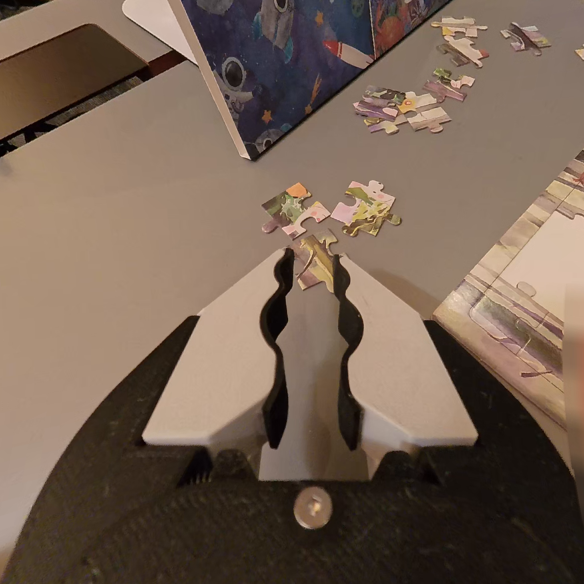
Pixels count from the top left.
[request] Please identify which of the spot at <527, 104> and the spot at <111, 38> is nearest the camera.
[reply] spot at <527, 104>
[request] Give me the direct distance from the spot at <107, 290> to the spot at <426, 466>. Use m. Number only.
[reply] 0.192
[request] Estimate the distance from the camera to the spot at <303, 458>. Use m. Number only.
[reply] 0.149
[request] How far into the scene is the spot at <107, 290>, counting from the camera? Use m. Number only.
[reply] 0.197
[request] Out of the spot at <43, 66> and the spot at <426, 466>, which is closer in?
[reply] spot at <426, 466>
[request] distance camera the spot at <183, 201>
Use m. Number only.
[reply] 0.220
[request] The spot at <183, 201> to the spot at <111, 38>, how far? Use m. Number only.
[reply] 0.214
